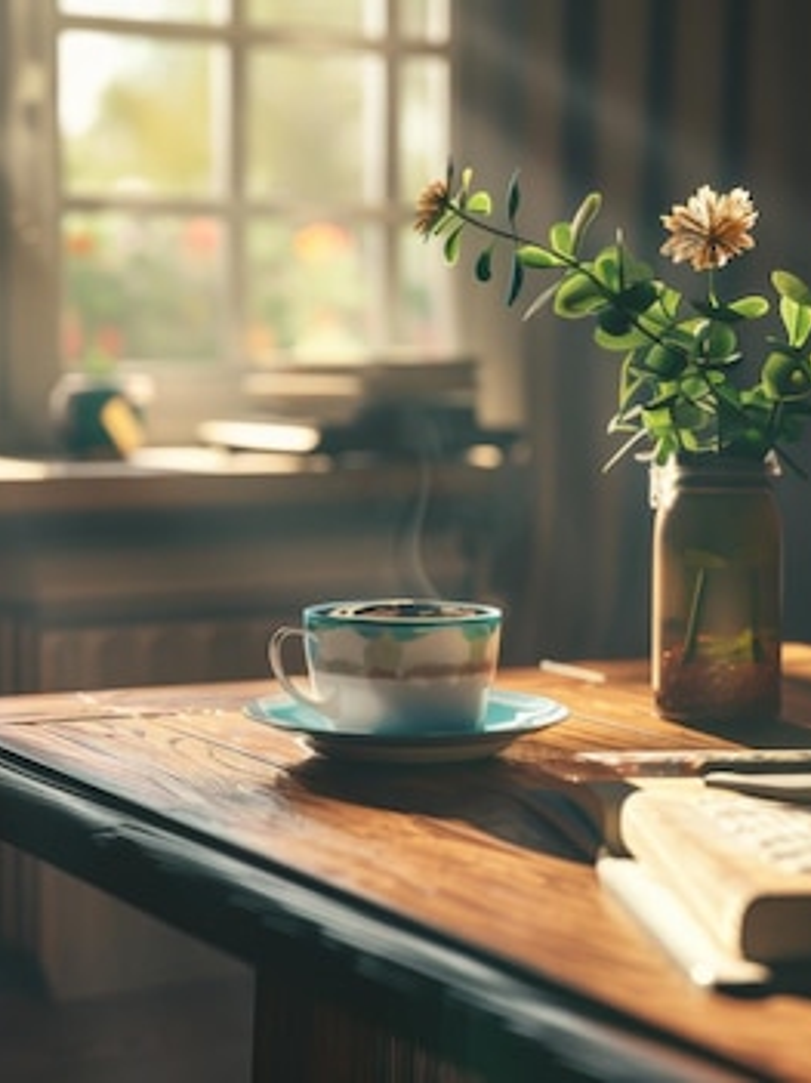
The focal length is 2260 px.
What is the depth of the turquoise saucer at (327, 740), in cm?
128.8
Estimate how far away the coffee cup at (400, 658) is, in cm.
128.8
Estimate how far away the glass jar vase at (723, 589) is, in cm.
144.5
